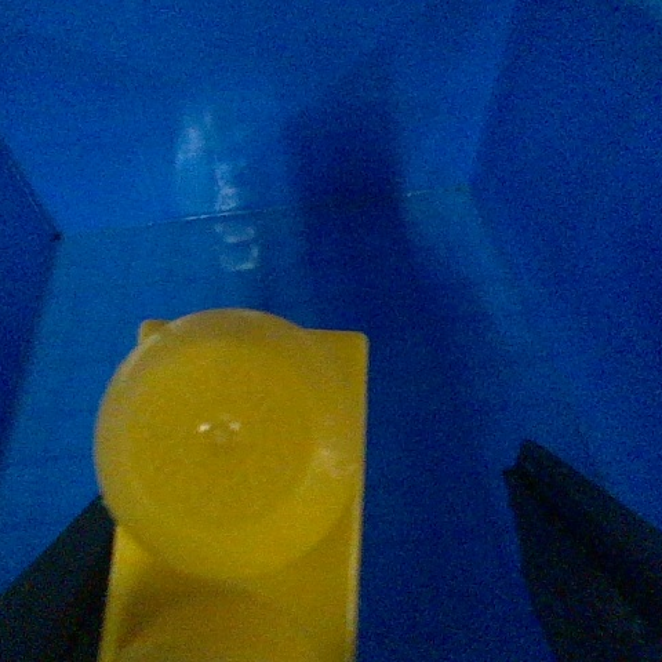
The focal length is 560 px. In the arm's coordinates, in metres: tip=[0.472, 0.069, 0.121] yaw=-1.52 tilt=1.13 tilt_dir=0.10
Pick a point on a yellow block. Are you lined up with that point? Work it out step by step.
Yellow block: at (233, 483)
Where the gripper would land, going straight down: (335, 468)
Gap right in the image ~ -0.011 m
Gap up in the image ~ -0.013 m
Image right, in the arm's axes = (cos(yaw), sin(yaw)) = (cos(-1.52), sin(-1.52)) = (0.051, -0.999)
Image up, in the arm's axes = (-sin(yaw), cos(yaw)) = (0.999, 0.051)
Move = gap right * image right + gap up * image up = -0.011 * (0.051, -0.999) + (-0.013) * (0.999, 0.051) = (-0.014, 0.010) m
New position = tip + move = (0.472, 0.069) + (-0.014, 0.010) = (0.458, 0.079) m
Distance to move = sqrt((-0.014)**2 + 0.010**2) = 0.017 m
Lined up (within 0.02 m)? 0.017 < 0.02, so yes
